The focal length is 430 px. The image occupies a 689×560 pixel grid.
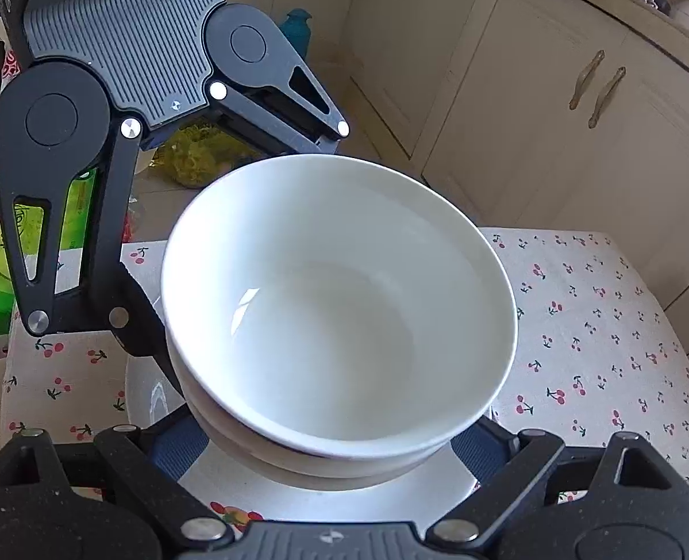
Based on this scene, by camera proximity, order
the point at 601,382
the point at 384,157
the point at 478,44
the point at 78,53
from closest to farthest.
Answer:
the point at 78,53, the point at 601,382, the point at 478,44, the point at 384,157

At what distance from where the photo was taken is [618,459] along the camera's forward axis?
2.76 inches

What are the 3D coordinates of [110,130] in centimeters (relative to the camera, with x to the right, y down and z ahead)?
(-8.1, -5.4, 12.8)

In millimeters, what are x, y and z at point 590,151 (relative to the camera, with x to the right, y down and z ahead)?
(462, -248, 685)

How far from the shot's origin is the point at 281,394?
130 millimetres

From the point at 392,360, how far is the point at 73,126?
13.5 centimetres

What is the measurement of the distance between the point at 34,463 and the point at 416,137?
130.0 centimetres

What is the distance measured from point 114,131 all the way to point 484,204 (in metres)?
0.976

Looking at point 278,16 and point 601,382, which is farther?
point 278,16

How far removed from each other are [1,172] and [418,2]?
1.341 meters

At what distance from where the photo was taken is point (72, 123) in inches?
4.49

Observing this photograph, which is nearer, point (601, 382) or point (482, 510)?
point (482, 510)

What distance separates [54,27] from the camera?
0.331 ft

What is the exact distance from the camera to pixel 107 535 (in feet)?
0.155

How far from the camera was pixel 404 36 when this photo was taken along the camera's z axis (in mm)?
1207

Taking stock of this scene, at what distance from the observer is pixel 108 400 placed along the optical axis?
0.672 feet

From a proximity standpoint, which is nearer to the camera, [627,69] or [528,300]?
[528,300]

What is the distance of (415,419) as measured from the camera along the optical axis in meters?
0.120

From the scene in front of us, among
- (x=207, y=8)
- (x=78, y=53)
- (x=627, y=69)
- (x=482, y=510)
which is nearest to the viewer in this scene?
(x=482, y=510)

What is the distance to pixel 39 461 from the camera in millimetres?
63

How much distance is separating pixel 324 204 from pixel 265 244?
0.025 metres

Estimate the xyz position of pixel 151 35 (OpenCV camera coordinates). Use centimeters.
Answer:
(-7.1, -9.3, 13.0)

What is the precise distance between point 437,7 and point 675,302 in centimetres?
98.2
